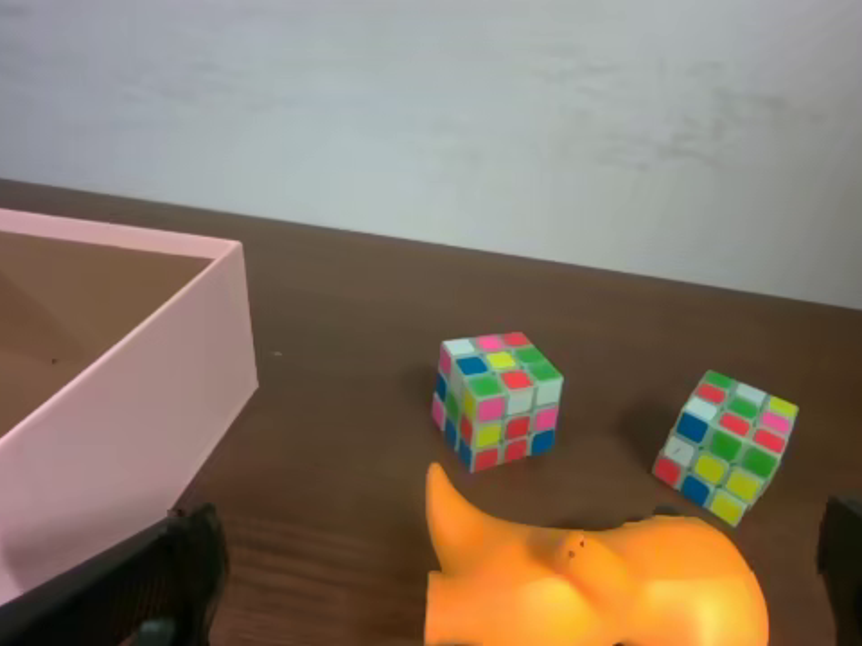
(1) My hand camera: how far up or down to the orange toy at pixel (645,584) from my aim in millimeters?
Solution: down: 110 millimetres
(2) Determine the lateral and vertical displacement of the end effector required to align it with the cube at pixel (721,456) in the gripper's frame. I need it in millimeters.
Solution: right: 116 millimetres, then down: 129 millimetres
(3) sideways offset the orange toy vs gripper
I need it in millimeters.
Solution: right: 52 millimetres
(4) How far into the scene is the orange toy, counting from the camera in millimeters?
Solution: approx. 219 millimetres
